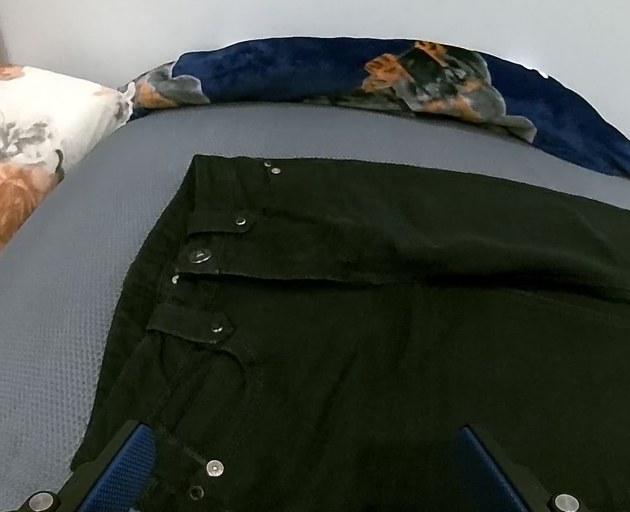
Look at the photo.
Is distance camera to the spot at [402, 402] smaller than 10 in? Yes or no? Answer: Yes.
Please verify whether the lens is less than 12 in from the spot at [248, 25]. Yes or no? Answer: No.
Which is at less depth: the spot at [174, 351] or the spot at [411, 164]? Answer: The spot at [174, 351], I think.
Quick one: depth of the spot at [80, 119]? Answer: 18.2 in, roughly.
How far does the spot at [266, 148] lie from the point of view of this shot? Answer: I'd say 17.7 in.
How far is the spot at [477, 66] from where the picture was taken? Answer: Roughly 18.9 in.
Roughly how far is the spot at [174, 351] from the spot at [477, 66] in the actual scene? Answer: I get 22.1 in.
